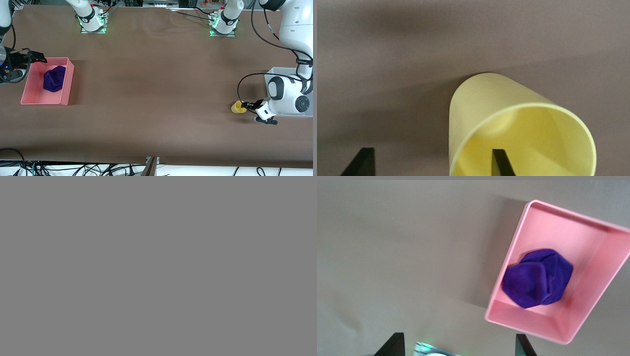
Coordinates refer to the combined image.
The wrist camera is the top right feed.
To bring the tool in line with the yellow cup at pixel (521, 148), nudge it right.
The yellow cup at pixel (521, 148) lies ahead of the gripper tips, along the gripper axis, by 29 millimeters.
